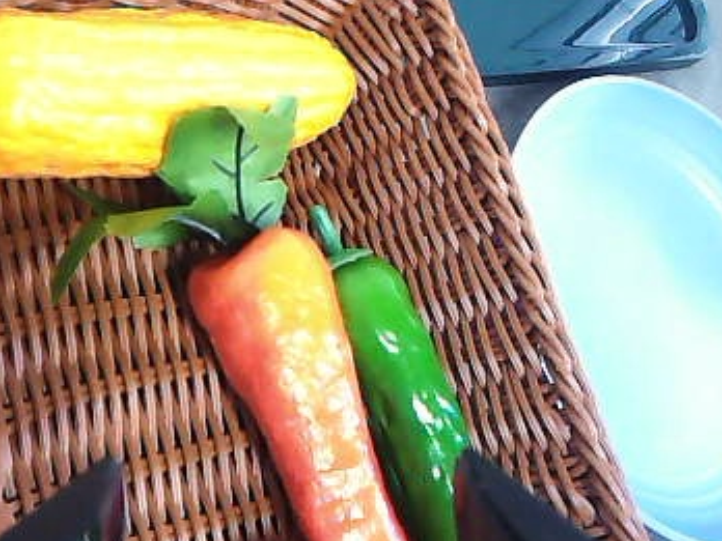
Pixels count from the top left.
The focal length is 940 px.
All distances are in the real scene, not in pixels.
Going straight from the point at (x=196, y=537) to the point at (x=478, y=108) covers 16 cm.
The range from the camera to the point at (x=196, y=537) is 27 cm.
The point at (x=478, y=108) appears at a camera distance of 31 cm.
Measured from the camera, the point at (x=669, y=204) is 46 cm away.
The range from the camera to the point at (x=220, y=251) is 27 cm.
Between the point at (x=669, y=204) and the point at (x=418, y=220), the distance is 19 cm.
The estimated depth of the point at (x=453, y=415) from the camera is 29 cm.
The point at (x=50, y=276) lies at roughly 26 cm from the camera.
